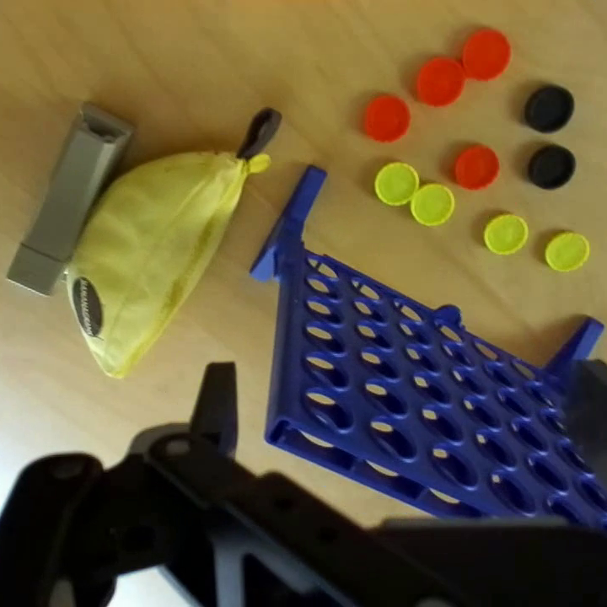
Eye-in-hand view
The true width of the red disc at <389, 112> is 3.2 cm.
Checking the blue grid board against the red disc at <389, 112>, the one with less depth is the blue grid board.
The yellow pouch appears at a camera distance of 43.7 cm.
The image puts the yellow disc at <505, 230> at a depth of 47.2 cm.
